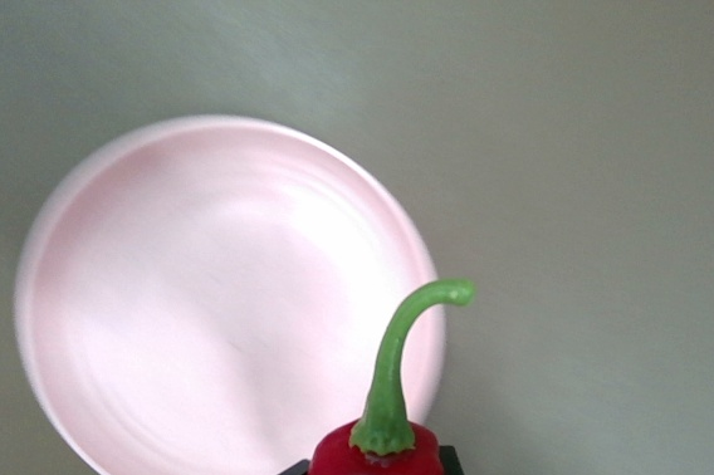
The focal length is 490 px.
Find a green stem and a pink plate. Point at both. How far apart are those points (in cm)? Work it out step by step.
Green stem: at (384, 432), depth ≈ 12.8 cm
Pink plate: at (219, 269), depth ≈ 25.1 cm
Gap across the image ≈ 10.5 cm
Depth gap = 25.1 − 12.8 = 12.3 cm
Total distance = √(gap across the image² + depth gap²) = √(10.5² + 12.3²) = 16.2 cm
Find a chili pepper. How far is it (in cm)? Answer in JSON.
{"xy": [375, 471], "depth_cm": 12.5}
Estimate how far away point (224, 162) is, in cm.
23.8
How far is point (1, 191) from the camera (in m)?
0.245
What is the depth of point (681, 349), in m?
0.279
